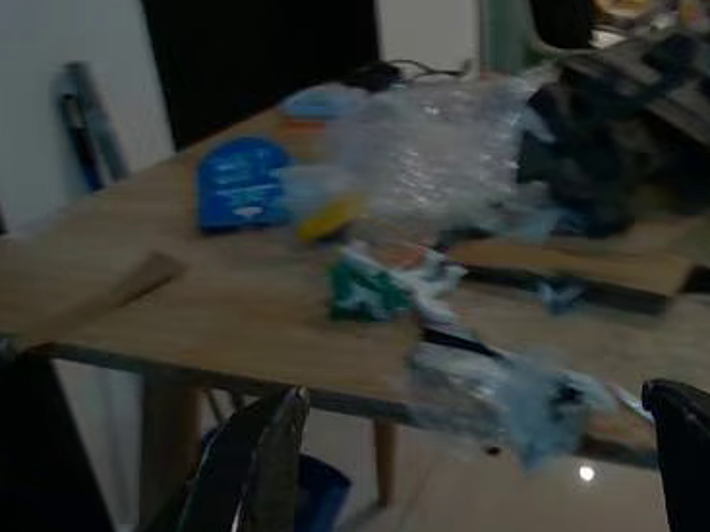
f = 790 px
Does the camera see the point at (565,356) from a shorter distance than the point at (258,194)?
yep
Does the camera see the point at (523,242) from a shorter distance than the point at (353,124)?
yep
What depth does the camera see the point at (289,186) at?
approx. 56.3 cm
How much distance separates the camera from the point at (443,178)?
approx. 52.7 cm
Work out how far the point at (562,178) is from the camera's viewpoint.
approx. 51.1 cm
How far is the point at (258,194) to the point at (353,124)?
approx. 8.8 cm
